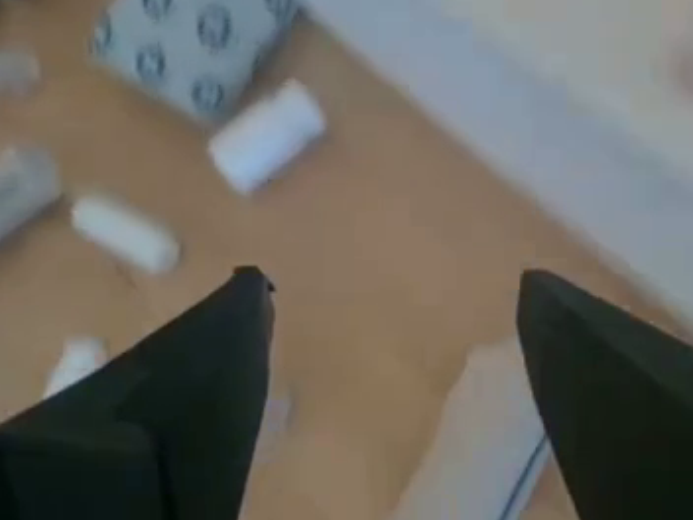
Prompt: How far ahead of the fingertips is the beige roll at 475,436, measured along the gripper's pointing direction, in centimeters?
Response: 15.8cm

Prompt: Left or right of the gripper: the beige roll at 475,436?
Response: Right

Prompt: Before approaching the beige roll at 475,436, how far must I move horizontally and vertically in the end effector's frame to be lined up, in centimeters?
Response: Right: 5.5cm and down: 17.1cm

